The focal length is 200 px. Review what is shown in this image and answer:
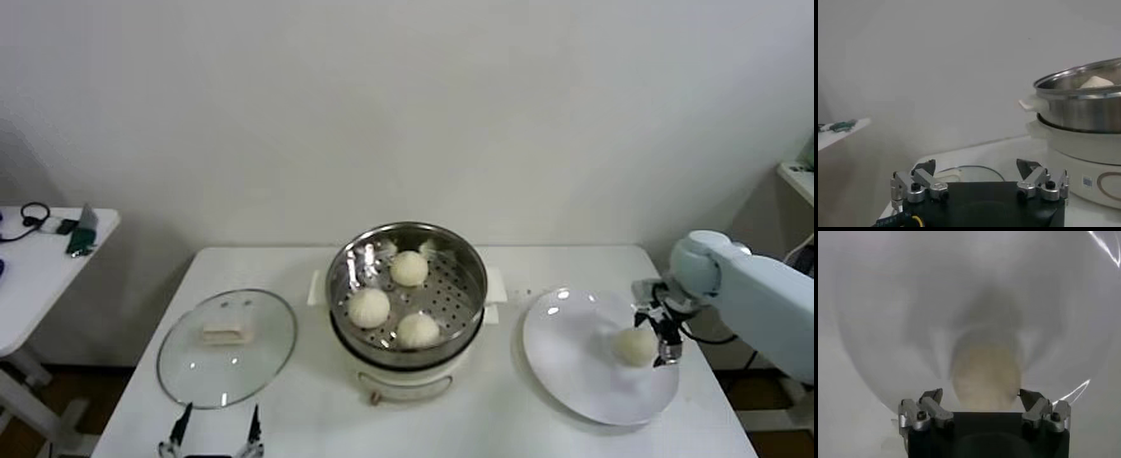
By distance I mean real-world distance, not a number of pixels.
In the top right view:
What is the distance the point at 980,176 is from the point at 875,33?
58.6 centimetres

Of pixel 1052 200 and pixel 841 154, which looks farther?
pixel 841 154

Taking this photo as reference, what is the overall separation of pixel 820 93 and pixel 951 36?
55.5 centimetres

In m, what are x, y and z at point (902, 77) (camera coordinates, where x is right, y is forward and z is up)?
(-0.241, 0.723, 0.129)

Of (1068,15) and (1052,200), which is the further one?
(1068,15)

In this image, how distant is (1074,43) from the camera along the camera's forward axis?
0.644 m

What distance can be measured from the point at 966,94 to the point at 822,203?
32.95 inches

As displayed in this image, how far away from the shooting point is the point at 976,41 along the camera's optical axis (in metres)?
0.669

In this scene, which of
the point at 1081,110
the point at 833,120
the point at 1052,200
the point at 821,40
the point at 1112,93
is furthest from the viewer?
the point at 833,120

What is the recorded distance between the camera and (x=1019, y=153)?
627mm

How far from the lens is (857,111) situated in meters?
0.774

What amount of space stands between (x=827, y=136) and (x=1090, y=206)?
2.073 ft

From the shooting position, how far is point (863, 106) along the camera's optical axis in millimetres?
767

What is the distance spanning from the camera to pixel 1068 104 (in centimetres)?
33.0

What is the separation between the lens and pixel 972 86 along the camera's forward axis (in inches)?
27.95

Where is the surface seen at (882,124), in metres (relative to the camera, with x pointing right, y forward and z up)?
(-0.340, 0.779, -0.042)

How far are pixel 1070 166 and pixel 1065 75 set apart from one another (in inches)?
9.42

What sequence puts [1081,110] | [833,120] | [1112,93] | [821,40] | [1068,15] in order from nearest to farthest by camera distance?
[1112,93] → [1081,110] → [1068,15] → [821,40] → [833,120]

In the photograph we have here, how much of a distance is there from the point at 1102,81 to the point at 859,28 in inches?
29.57

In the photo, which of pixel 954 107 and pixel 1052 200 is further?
pixel 954 107

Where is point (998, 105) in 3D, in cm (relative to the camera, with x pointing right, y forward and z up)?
(10.0, 72.0, 2.9)

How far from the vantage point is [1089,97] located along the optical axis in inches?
11.83

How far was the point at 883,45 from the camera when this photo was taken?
700 mm
